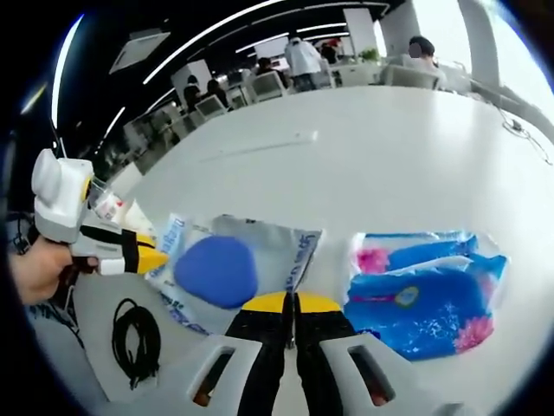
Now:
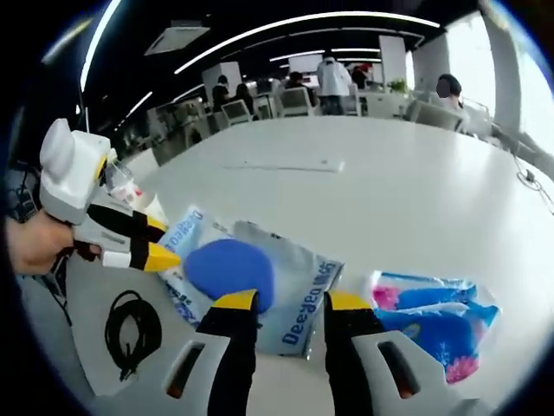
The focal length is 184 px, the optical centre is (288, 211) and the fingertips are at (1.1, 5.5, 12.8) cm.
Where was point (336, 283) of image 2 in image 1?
[312, 259]
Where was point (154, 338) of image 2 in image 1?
[156, 346]
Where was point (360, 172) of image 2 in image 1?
[336, 140]
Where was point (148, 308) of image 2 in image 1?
[145, 314]
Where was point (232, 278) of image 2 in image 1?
[218, 275]
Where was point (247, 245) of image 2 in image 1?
[226, 238]
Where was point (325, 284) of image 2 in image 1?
[303, 261]
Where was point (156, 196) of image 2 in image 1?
[133, 202]
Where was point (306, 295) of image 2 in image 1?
[287, 276]
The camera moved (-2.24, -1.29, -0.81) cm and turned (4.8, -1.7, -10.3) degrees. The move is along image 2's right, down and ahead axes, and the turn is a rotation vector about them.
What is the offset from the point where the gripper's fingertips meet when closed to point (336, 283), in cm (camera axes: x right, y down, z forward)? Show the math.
In image 1: (312, 259)
Lens distortion: too large to triangulate
Depth ≈ 14.7 cm
Right of the camera ≈ 4.2 cm
Down from the camera ≈ 6.3 cm
From the fingertips = (right, down, depth) − fingertips = (4.2, 6.3, 14.7) − (1.1, 5.5, 12.8) = (3.1, 0.8, 1.9) cm
Between the fingers? no
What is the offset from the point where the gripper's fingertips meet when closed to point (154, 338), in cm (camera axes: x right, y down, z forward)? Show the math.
In image 1: (156, 346)
Lens distortion: too large to triangulate
Depth ≈ 12.3 cm
Right of the camera ≈ -14.6 cm
Down from the camera ≈ 13.9 cm
From the fingertips = (right, down, depth) − fingertips = (-14.6, 13.9, 12.3) − (1.1, 5.5, 12.8) = (-15.7, 8.4, -0.5) cm
Between the fingers? no
